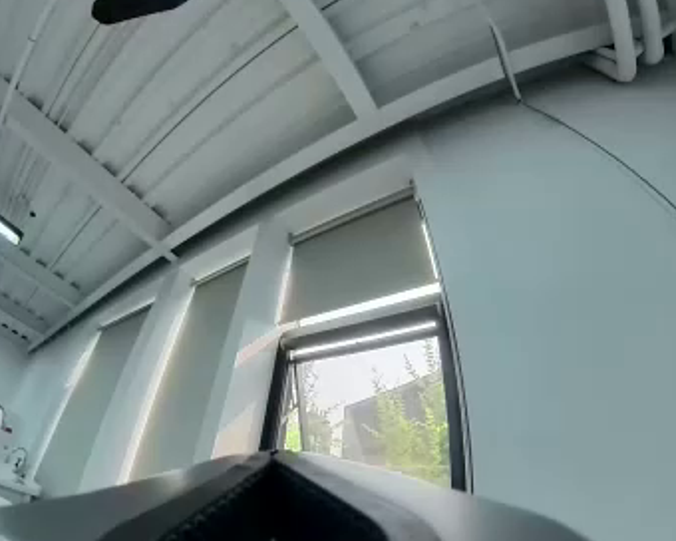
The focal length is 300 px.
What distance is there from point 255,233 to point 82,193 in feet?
4.928

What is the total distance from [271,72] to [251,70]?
0.328 feet

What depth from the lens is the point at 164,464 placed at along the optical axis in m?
1.095

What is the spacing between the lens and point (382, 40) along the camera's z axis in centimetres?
124.1

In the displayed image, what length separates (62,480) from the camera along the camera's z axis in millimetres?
1341

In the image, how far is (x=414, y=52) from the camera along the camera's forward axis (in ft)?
4.147

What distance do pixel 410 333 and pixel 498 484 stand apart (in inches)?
27.12

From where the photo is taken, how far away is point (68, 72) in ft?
3.835

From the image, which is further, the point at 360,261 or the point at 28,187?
the point at 28,187

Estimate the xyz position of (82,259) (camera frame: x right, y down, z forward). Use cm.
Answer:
(-248.2, -17.8, 231.3)

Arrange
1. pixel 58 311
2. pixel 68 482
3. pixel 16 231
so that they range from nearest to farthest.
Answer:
pixel 68 482 < pixel 16 231 < pixel 58 311

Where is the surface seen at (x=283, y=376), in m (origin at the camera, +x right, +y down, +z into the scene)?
(-0.223, 0.451, 1.205)

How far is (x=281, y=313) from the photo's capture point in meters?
1.384

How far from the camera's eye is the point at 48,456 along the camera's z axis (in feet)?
5.297

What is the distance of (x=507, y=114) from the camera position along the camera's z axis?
1188mm

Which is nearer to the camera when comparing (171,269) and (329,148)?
(329,148)

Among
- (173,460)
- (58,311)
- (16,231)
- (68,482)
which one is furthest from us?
(58,311)

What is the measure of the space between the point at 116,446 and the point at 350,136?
200.3 centimetres

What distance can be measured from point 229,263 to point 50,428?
2561 millimetres

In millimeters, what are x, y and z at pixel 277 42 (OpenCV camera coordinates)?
(-236, -1073, 1240)

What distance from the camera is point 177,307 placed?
184.8 centimetres

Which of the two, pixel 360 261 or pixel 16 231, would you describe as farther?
pixel 16 231

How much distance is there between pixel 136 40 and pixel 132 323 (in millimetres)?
2194
